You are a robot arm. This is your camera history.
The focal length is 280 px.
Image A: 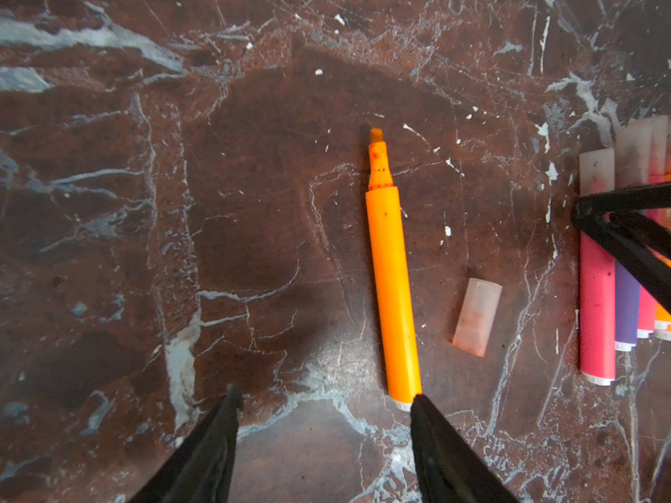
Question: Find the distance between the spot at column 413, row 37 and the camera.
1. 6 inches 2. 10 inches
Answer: 1

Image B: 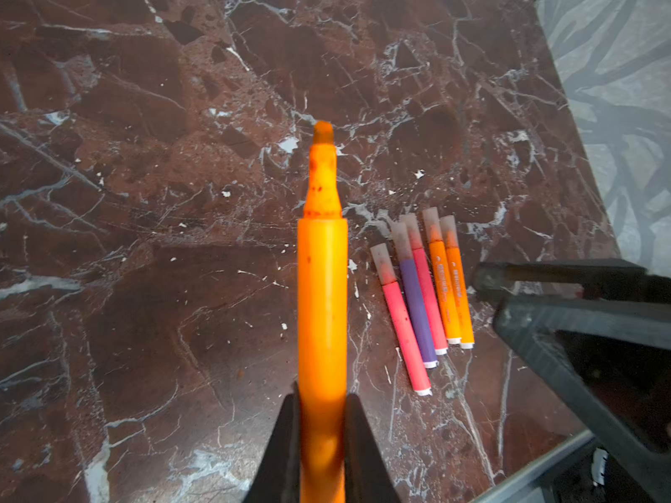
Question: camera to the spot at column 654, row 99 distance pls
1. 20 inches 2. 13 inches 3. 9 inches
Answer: 1

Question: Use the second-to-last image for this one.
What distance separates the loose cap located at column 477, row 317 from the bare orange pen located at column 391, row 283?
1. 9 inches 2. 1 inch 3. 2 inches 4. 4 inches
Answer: 3

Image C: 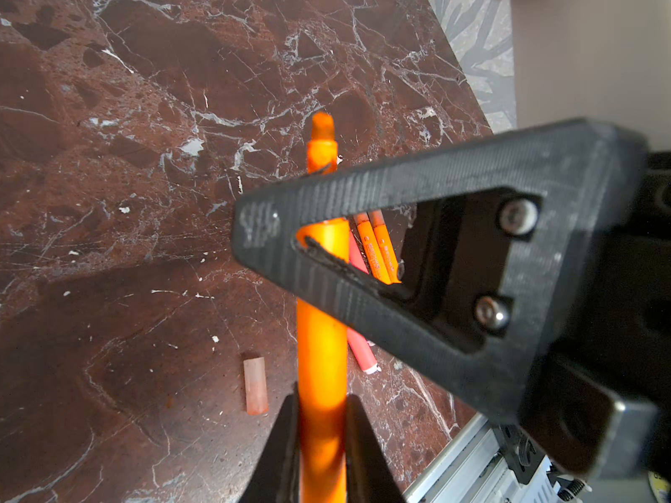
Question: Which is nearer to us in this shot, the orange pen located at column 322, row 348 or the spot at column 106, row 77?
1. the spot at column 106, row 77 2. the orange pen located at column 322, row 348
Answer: 2

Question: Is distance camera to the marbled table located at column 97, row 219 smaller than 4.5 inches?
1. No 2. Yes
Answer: 1

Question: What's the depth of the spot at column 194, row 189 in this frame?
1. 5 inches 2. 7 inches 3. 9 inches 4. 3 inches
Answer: 3

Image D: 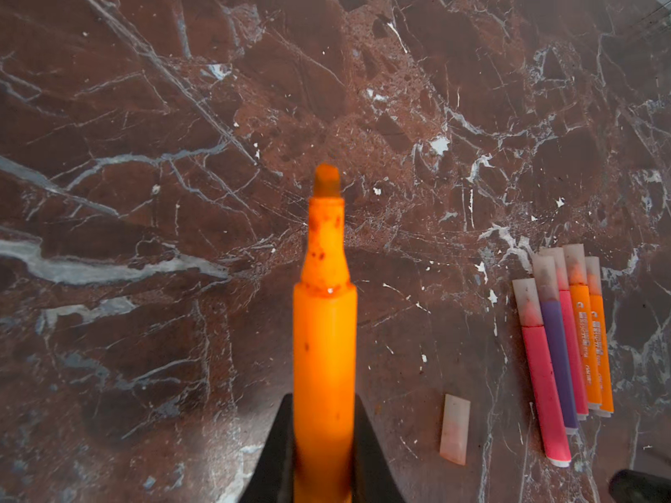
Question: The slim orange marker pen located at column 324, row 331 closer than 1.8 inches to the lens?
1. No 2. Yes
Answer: 1

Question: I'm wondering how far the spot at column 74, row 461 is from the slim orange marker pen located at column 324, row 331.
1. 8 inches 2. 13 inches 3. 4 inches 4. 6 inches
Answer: 4

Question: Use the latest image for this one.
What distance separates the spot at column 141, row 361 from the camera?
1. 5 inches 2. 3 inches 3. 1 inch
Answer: 1

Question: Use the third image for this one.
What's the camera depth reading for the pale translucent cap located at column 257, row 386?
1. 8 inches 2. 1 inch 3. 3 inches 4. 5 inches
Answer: 1

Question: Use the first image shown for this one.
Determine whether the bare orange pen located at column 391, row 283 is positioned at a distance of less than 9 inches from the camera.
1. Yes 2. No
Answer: 1

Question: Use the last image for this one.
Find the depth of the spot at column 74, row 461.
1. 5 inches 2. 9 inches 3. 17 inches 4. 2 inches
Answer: 1

